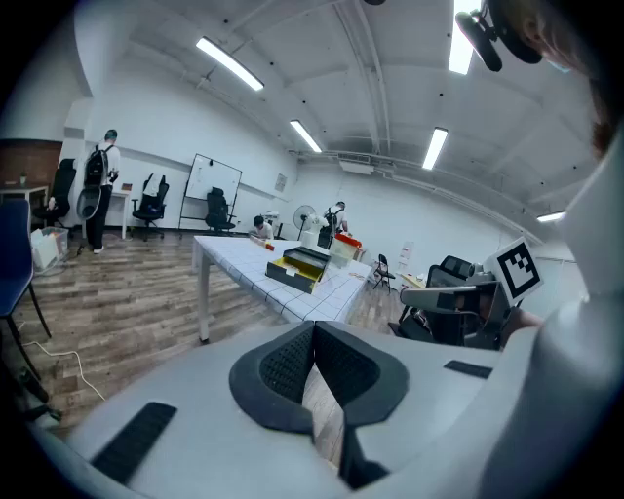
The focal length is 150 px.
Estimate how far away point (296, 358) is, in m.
0.075
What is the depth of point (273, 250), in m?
0.912
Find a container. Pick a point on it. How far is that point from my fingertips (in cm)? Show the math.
Where the fingertips would meet: pixel (323, 316), depth ~ 11.0 cm
Container: pixel (343, 249), depth ~ 97.3 cm
Ahead = object depth - fingertip depth = 97.3 - 11.0 = 86.3 cm
Right of the fingertips ~ 19.6 cm
Down from the fingertips ~ -4.4 cm
Total distance = sqrt(ahead**2 + right**2 + down**2) = sqrt(86.3**2 + 19.6**2 + (-4.4)**2) = 88.6 cm
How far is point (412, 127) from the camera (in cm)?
210.4
